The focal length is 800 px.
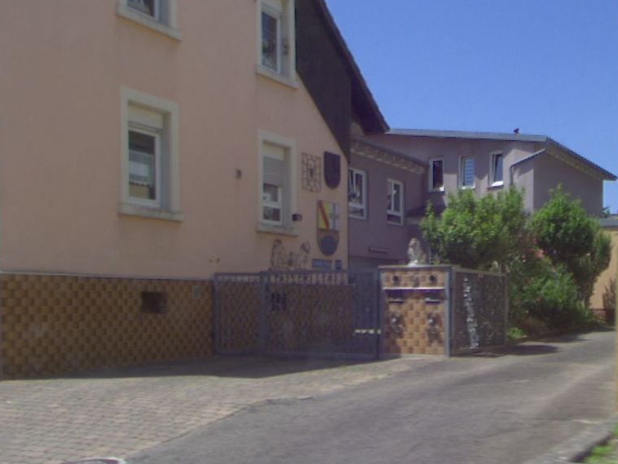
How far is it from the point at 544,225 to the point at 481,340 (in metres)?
6.45

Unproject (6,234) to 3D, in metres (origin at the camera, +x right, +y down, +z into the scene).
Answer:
(-3.87, 0.07, 11.02)

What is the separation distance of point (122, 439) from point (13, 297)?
13.8ft

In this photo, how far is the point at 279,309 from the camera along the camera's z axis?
1584cm

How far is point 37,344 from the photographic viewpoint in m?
11.2

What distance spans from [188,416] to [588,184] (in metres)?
26.4

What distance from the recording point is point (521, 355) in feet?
39.4

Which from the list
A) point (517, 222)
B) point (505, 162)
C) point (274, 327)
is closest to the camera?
point (517, 222)

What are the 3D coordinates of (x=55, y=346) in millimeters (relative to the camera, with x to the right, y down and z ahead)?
(-3435, 1531, 11395)

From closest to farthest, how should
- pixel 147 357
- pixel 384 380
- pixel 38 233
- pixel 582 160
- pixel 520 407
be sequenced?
pixel 520 407 → pixel 384 380 → pixel 38 233 → pixel 147 357 → pixel 582 160

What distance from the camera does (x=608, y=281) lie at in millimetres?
21335

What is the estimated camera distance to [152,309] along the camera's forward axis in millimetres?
13330

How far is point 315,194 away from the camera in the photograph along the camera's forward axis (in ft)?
56.2

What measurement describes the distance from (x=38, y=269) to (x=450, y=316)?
576 centimetres

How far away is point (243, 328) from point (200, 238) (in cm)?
164

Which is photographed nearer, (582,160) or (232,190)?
(232,190)

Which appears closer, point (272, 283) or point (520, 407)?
point (520, 407)

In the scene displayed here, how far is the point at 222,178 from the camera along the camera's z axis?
14636 millimetres

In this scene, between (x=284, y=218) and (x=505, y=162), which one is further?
(x=505, y=162)

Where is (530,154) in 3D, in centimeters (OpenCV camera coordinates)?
(729, -245, 2598)

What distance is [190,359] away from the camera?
13.1 m

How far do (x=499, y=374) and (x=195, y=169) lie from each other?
671cm

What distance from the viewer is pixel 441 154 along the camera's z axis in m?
28.5
